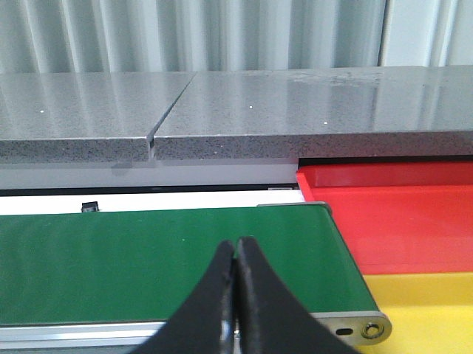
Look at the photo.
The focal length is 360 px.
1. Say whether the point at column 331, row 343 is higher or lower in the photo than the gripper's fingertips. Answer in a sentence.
In the photo, the point at column 331, row 343 appears lower than the gripper's fingertips.
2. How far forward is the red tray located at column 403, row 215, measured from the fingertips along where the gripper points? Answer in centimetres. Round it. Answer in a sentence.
For the fingertips to be even with the red tray located at column 403, row 215, the arm must advance 34 centimetres.
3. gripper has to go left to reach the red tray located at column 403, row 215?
No
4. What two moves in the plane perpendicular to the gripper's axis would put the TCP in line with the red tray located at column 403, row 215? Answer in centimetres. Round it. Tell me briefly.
The gripper should go 22 centimetres right and 16 centimetres down.
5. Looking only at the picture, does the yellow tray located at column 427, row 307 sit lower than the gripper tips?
Yes.
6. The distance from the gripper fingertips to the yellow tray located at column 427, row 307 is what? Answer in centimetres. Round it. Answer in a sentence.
The distance separating the yellow tray located at column 427, row 307 from the fingertips is 30 centimetres.
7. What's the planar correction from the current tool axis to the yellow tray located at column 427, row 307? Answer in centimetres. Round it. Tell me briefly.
Shift 17 centimetres right and 17 centimetres down.
